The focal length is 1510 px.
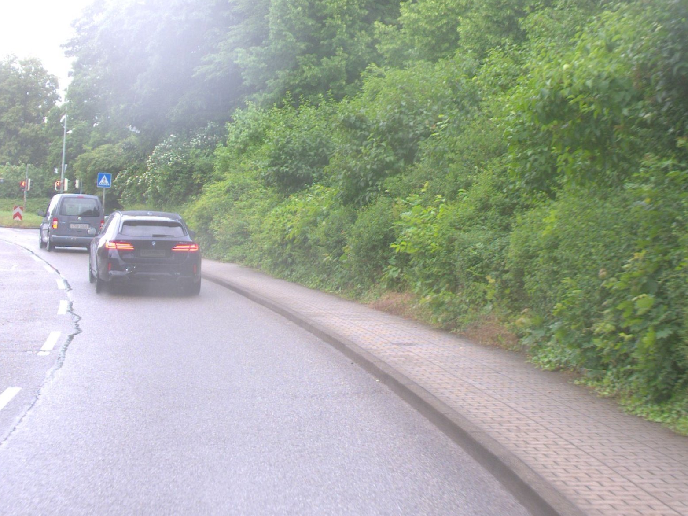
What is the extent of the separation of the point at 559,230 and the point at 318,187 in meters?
19.0

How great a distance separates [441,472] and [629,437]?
1.63 metres

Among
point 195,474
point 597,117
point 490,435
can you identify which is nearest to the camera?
point 195,474

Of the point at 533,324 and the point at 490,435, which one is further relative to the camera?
the point at 533,324

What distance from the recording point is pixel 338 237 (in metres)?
28.6

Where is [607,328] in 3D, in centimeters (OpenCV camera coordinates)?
(231, 61, 1322)

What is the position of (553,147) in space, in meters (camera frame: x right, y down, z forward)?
(2.48, -1.30, 17.85)

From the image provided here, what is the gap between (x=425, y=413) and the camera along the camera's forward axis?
12326mm

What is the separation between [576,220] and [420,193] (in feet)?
35.7

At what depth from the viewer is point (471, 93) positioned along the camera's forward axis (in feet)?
78.9

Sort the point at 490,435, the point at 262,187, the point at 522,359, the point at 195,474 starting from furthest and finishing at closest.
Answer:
the point at 262,187 > the point at 522,359 > the point at 490,435 > the point at 195,474

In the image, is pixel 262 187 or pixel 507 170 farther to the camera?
pixel 262 187

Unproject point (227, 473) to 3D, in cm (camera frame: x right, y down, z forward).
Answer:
(-72, 132, 928)

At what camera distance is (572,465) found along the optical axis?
9135 mm

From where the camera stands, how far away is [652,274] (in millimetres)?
11846

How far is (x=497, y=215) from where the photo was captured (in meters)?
20.7

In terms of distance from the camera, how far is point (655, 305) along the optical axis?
37.3 ft

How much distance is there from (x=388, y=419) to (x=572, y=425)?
169cm

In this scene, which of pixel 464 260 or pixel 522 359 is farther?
pixel 464 260

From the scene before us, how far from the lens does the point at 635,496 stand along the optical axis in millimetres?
8142

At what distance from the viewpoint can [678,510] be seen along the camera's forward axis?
25.5 feet

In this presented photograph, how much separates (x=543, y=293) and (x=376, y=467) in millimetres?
6628

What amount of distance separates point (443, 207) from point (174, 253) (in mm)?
6315
